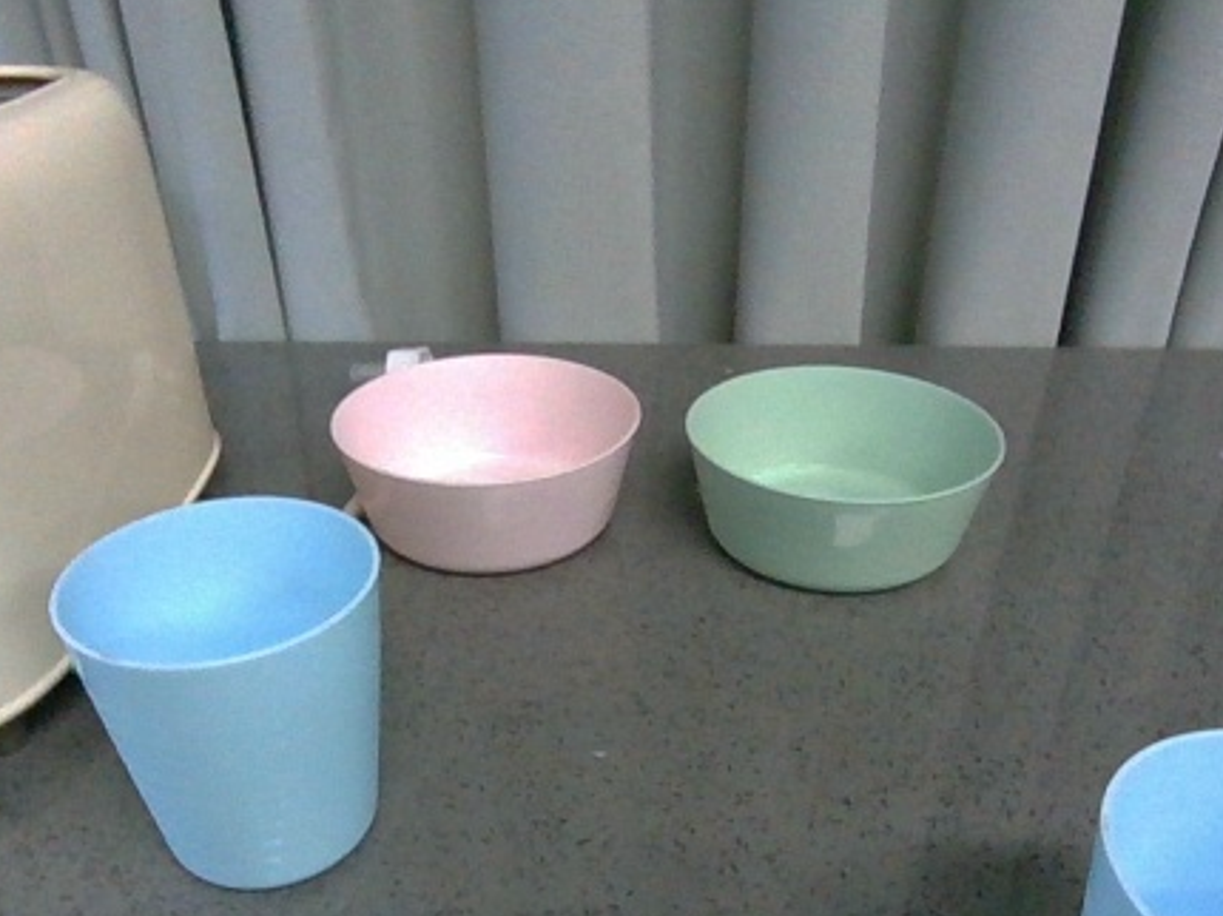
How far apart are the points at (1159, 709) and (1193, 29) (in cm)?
35.8
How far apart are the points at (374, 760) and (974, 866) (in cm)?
16.7
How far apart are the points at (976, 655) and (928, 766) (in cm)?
6.4
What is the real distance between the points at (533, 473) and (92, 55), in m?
0.310
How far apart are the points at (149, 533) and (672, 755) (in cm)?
16.2
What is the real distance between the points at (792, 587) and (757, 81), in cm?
29.9
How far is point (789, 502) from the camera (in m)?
0.456
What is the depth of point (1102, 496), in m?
0.487
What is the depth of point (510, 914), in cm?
28.9
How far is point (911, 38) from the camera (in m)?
0.544
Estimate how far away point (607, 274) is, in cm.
56.5
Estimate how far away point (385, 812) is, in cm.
31.3
